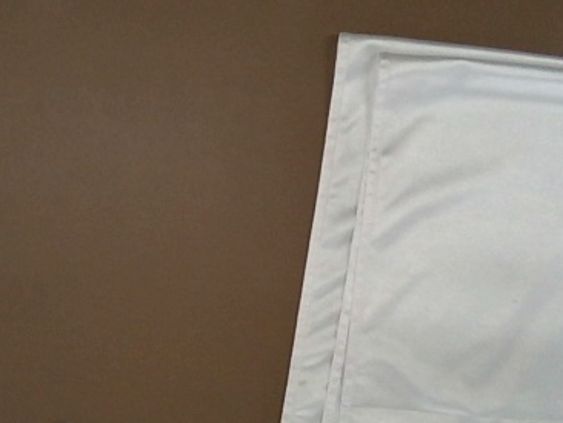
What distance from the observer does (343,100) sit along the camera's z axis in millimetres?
593

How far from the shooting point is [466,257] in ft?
1.932

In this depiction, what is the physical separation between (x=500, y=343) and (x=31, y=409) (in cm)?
48.8

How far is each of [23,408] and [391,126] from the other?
0.477m

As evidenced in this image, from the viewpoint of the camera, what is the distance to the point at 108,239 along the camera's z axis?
61.3 centimetres

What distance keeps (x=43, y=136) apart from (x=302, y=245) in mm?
286

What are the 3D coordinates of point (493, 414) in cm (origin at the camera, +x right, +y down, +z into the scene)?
(21.4, 20.6, 59.0)

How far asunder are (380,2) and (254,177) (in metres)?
0.213

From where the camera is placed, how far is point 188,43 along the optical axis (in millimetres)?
605

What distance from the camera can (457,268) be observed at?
0.590 metres

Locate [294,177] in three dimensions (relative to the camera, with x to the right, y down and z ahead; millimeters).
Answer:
(13, -33, 600)

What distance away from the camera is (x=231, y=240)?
1.986 ft

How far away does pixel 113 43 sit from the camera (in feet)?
1.998

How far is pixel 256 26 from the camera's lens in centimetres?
60.0

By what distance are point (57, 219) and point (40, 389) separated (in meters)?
0.179

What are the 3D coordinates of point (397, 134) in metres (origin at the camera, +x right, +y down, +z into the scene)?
(0.115, -0.076, 0.590)

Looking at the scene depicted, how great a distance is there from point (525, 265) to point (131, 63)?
0.443 metres

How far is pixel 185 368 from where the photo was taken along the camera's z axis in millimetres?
610
